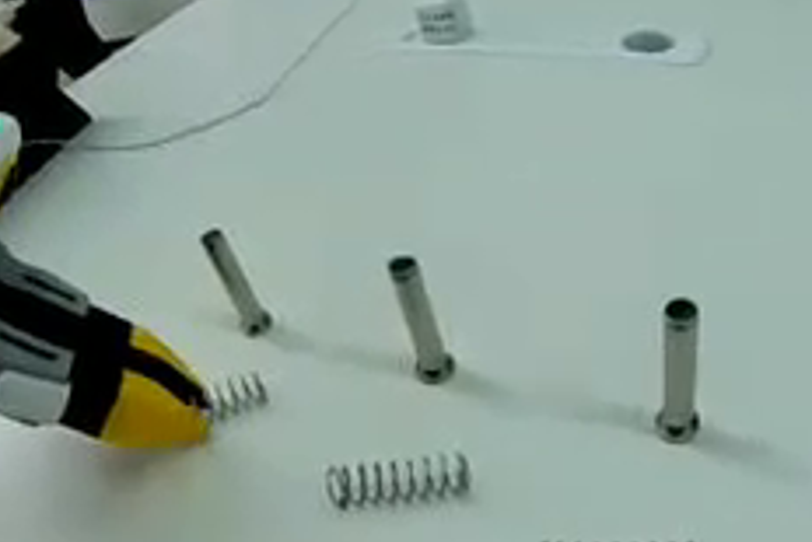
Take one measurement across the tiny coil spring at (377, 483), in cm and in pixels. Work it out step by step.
Actual size ≈ 5.4 cm
Edge pixels: (327, 488), (469, 474)
Apparent size = √((469 - 327)² + (488 - 474)²) = 143 px
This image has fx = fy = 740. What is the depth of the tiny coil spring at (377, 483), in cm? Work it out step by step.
Depth = focal length × actual size / apparent size = 740 × 5.4 / 143 = 27.9 cm
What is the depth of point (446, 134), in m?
0.454
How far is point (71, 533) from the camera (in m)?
0.300
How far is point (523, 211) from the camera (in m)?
0.368
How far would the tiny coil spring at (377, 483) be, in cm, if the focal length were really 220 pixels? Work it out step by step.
Depth = focal length × actual size / apparent size = 220 × 5.4 / 143 = 8.3 cm
